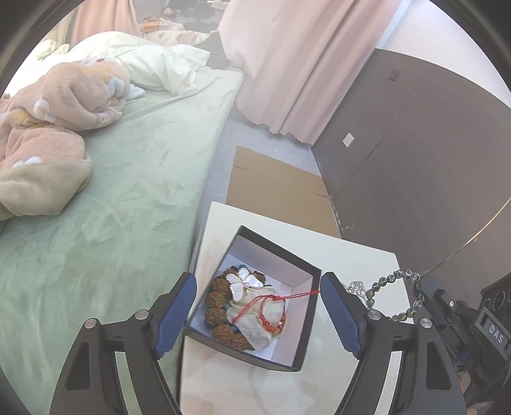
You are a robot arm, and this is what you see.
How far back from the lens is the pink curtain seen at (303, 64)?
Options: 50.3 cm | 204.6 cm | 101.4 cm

101.4 cm

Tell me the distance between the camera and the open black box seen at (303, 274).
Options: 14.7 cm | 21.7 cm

21.7 cm

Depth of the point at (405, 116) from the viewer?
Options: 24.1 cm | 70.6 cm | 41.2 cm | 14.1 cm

70.6 cm

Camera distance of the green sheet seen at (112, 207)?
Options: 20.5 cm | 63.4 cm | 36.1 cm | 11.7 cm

20.5 cm

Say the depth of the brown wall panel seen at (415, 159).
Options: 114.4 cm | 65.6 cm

65.6 cm

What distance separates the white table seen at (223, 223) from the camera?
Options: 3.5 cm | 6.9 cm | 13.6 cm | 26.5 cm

26.5 cm

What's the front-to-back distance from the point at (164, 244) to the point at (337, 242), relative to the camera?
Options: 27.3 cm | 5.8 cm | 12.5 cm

12.5 cm

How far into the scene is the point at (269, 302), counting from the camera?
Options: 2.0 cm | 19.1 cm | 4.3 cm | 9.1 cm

19.1 cm

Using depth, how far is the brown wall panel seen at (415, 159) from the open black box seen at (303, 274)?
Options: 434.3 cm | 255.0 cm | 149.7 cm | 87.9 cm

87.9 cm

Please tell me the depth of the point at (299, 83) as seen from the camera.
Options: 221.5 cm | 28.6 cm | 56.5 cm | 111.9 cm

111.9 cm

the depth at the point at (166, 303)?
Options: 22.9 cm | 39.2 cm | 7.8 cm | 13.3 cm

7.8 cm

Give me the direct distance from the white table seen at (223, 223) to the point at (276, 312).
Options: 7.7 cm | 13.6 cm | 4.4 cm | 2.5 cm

13.6 cm

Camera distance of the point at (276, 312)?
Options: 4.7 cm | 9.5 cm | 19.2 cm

19.2 cm

